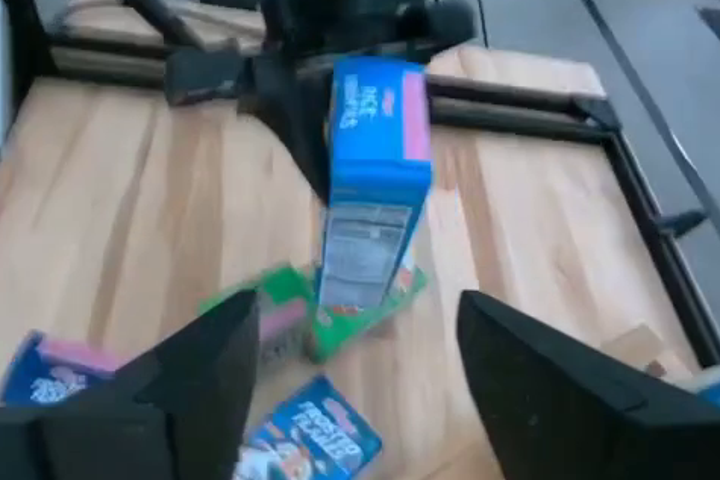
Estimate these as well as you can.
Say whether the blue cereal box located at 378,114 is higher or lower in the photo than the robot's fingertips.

Higher.

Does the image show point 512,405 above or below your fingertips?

Below.

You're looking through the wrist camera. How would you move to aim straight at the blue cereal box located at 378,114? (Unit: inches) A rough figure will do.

1in right and 1in up.

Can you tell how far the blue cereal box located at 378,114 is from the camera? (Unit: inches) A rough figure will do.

9in.

